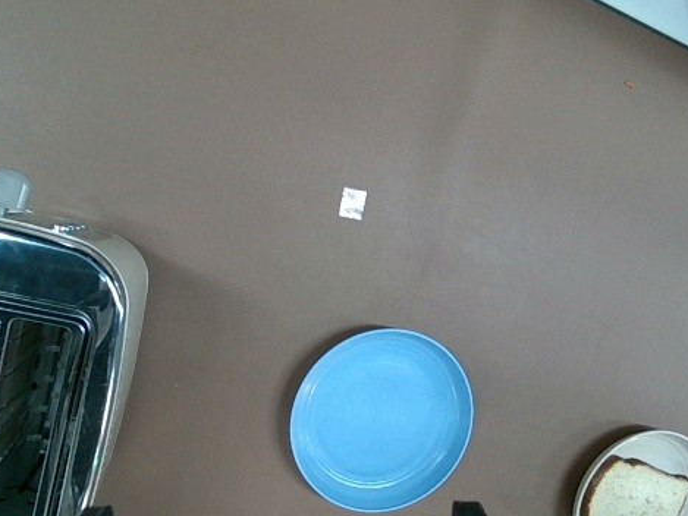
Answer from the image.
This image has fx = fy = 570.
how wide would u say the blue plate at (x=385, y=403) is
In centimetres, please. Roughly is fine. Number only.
20
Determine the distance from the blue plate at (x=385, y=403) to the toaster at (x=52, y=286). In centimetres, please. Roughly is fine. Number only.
36
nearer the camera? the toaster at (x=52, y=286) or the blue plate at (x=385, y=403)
toaster
